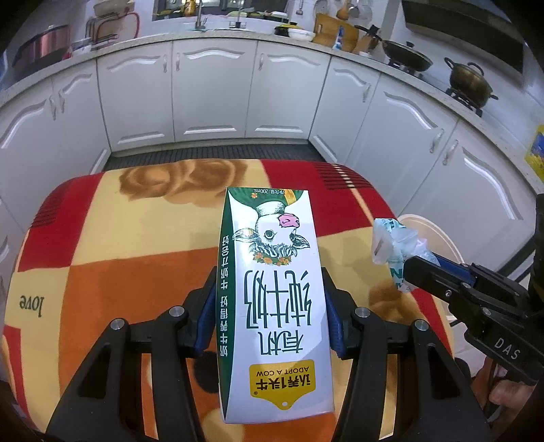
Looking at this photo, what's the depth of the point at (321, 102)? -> ~1176 mm.
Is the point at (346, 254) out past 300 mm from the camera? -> No.
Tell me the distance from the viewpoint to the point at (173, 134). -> ~1113 mm.
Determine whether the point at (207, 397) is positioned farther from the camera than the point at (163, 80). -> No.
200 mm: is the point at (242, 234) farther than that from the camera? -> No.
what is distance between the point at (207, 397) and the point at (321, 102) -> ~1453 mm.
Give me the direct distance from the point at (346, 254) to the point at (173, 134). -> ~1258 mm.
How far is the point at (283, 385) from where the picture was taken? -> ~63 mm.
